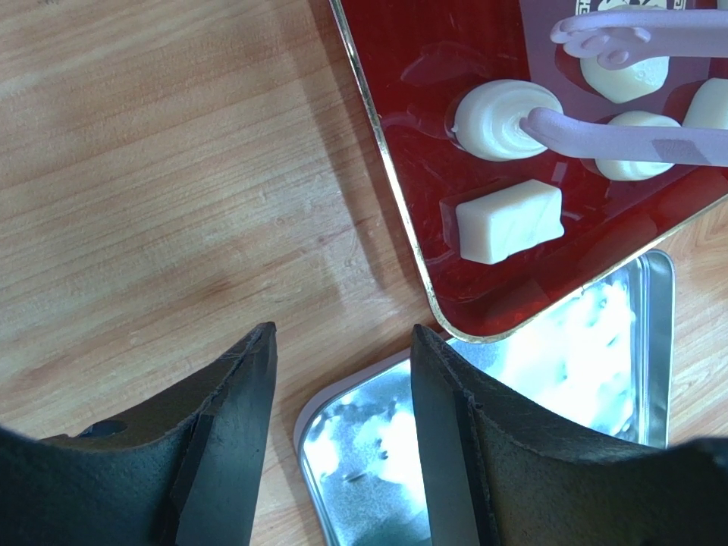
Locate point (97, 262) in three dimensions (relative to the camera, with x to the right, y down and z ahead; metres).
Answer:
(-0.074, -0.003, 0.134)

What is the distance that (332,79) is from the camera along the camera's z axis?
14.7 cm

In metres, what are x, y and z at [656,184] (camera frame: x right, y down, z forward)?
(0.125, -0.038, 0.215)

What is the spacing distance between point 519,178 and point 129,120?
0.434 feet

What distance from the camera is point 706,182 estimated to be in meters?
0.217

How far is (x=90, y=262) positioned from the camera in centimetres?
13.3

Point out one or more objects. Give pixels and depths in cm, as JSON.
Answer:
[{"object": "block-shaped chocolate", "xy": [508, 220], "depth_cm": 16.9}, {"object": "table", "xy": [81, 171], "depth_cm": 12.6}]

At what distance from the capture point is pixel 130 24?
121 millimetres

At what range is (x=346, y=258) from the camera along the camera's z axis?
16.6 cm

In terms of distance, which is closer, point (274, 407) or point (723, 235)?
point (274, 407)

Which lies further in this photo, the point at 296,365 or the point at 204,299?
the point at 296,365

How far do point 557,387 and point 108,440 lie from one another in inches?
8.37

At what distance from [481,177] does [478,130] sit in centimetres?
2.5

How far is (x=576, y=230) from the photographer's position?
20.4 cm

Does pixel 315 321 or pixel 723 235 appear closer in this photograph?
pixel 315 321

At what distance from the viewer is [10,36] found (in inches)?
4.39

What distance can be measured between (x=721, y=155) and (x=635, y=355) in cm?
16.7

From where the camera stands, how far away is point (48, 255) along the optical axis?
0.419 feet
